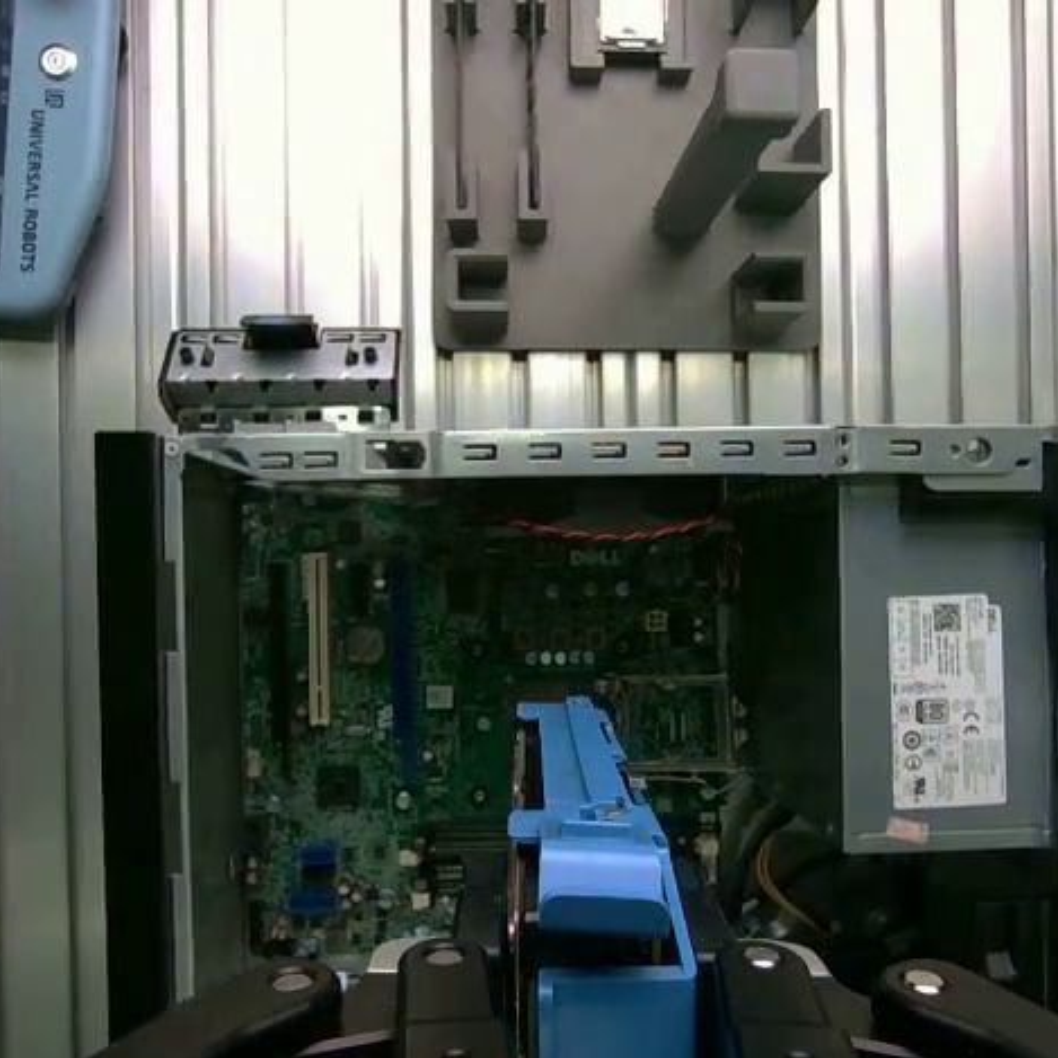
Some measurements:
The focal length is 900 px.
How wide does the hand have to open to take the white label at (948, 704)? Say it as you would aloud. Answer: forty-one millimetres
What does the white label at (948, 704) measure lengthwise? Say it as you would aloud. Answer: seventy-seven millimetres
Of the motherboard and the white label at (948, 704), which sits deeper in the scene? Answer: the motherboard
